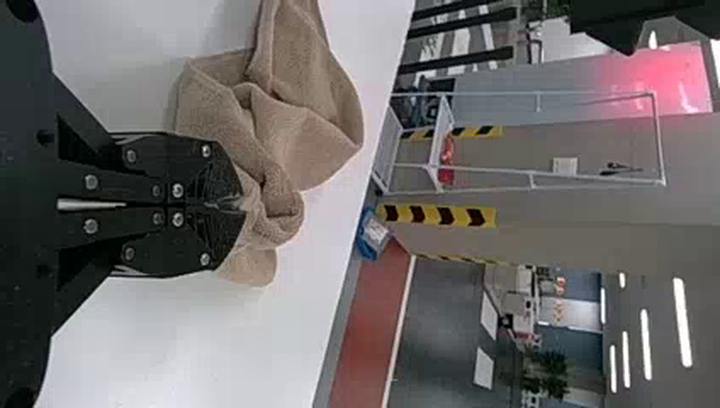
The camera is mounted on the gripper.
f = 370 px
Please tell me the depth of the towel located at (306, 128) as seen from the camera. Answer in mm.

About 428mm.

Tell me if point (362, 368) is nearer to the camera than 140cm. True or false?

false

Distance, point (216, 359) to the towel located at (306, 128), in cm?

About 28.4cm, straight-line.

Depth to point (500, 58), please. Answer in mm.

Depth: 2129mm.

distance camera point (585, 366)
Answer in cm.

Close to 1097.4cm.

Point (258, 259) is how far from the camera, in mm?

Around 423mm.

